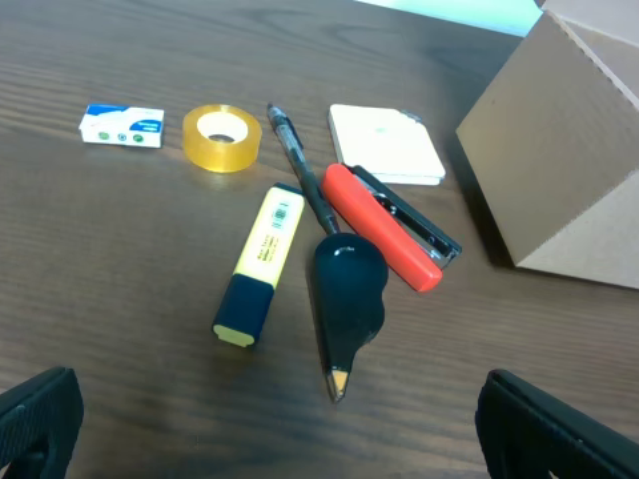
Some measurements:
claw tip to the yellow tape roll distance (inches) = 10
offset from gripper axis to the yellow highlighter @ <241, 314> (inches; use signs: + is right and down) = [-1, 2]
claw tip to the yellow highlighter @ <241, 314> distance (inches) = 5
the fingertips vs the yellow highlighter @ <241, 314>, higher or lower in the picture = lower
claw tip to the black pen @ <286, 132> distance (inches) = 10
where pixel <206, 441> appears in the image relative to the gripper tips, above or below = below
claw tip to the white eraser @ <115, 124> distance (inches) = 10
